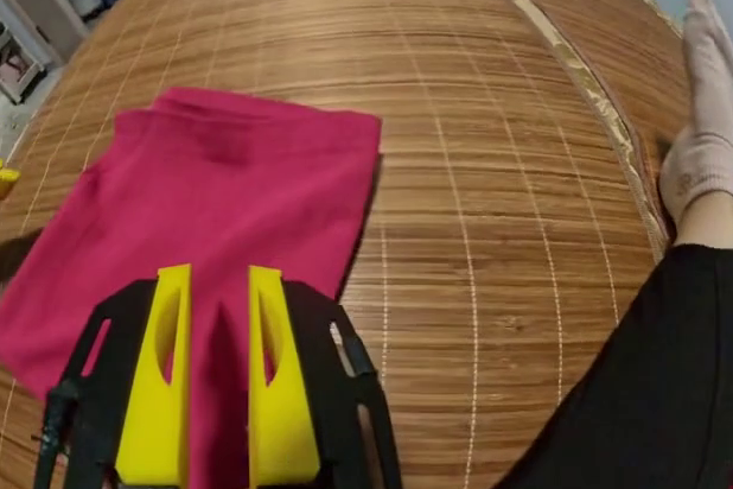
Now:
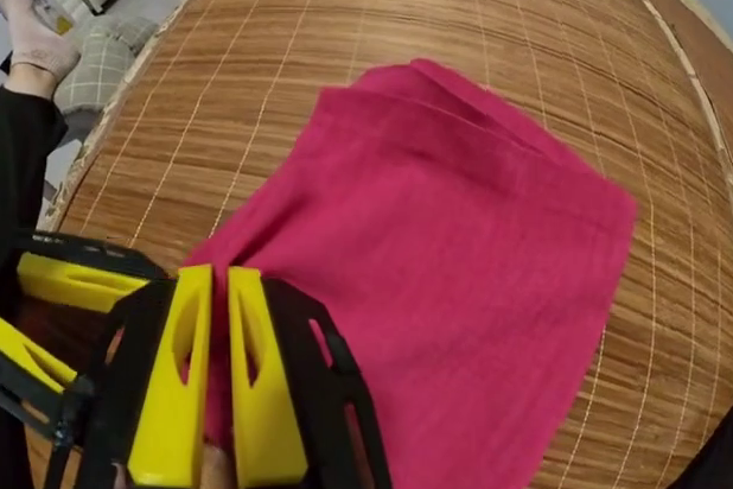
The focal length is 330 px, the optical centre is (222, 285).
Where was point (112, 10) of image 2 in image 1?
[29, 98]
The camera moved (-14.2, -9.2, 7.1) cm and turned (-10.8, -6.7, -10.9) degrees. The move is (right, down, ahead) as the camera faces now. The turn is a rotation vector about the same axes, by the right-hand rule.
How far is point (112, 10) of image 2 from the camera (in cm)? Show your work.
In image 1: (29, 98)
Lens distortion: too large to triangulate
Depth ≈ 194.0 cm
